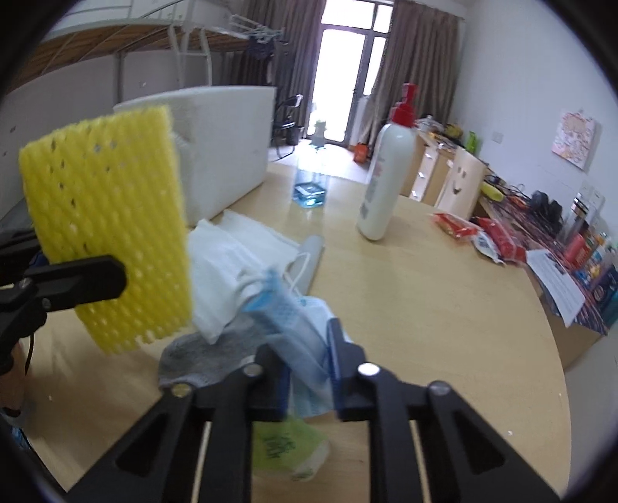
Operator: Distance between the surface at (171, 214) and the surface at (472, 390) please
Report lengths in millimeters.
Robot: 258
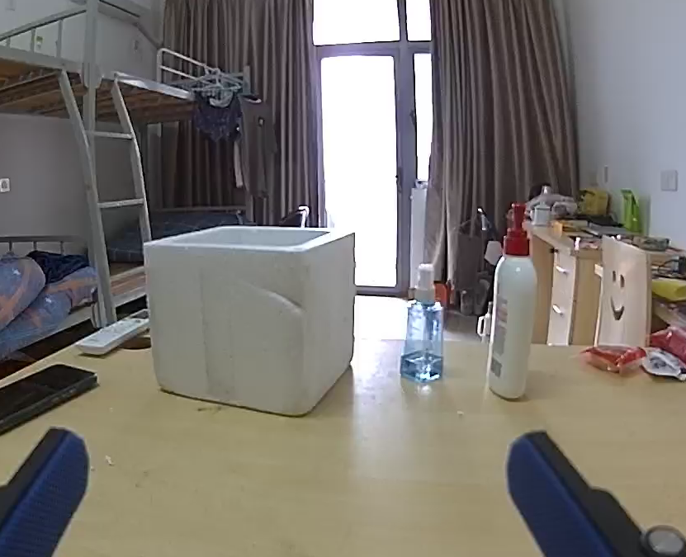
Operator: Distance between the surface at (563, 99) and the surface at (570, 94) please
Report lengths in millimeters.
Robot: 76
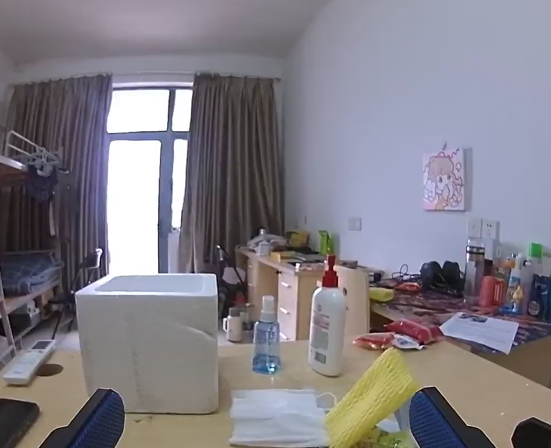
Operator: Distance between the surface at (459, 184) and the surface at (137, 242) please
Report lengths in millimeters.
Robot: 3325
